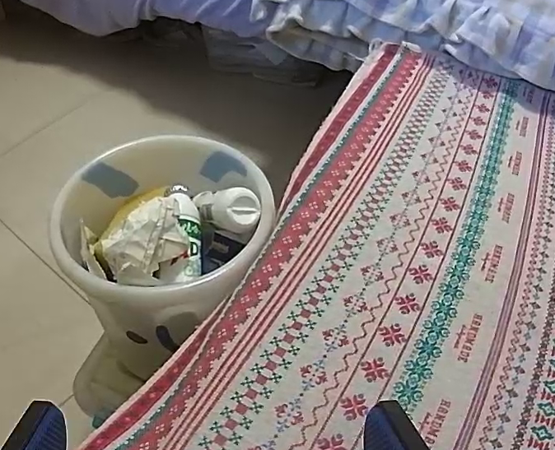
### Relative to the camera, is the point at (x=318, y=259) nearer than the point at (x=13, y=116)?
Yes.

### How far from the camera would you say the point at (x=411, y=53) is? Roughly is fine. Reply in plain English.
Approximately 584 millimeters.

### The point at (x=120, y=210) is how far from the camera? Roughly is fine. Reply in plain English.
Approximately 484 millimeters.

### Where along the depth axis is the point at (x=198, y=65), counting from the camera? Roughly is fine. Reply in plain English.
Approximately 1227 millimeters.

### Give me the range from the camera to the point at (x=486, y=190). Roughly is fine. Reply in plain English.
Its depth is about 421 millimeters.

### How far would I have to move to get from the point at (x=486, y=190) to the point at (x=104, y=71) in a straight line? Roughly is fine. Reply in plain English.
~1087 millimeters

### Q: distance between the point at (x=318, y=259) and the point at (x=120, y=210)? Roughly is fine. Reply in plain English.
Straight line: 222 millimeters.

